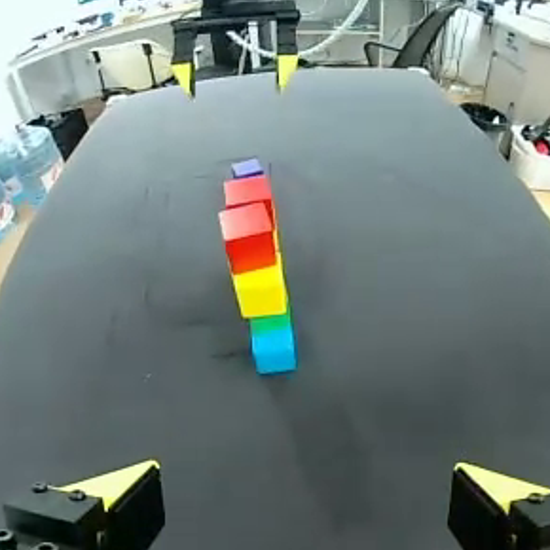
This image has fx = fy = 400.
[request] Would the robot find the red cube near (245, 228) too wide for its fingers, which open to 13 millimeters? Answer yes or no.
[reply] yes
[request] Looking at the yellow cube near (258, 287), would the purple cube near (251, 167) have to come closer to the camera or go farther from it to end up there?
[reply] closer
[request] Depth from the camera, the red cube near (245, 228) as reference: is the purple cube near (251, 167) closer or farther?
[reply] farther
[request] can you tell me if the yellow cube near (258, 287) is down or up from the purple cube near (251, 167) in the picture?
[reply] down
